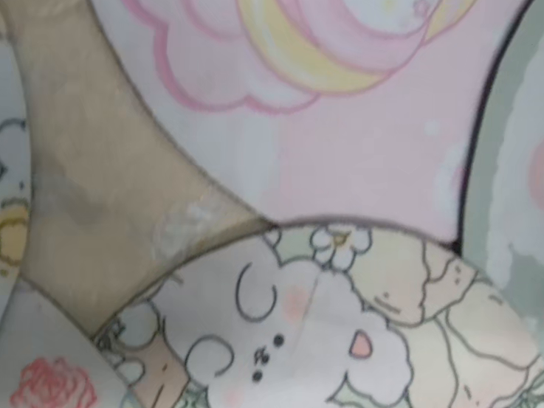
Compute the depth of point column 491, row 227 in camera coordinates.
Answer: Depth: 0.157 m.
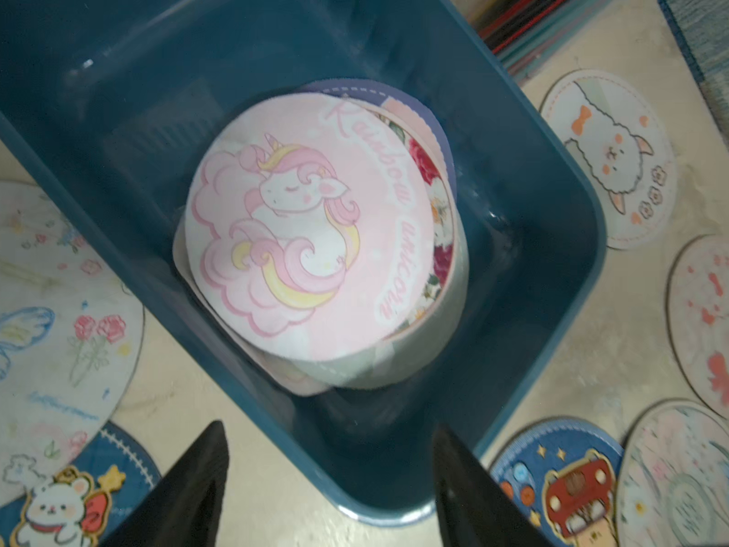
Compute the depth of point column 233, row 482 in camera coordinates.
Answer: Depth: 0.195 m.
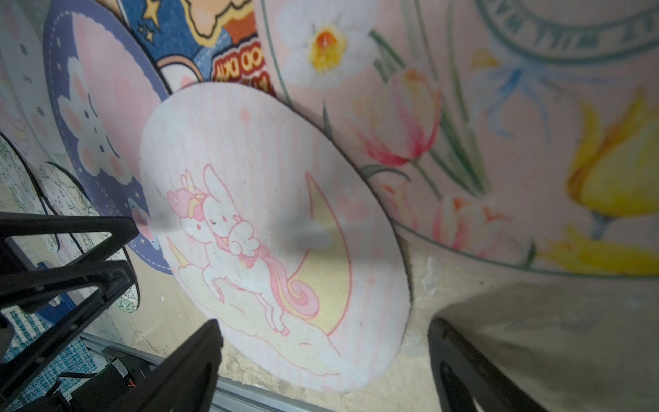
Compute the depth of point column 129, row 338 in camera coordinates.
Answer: Depth: 0.344 m.
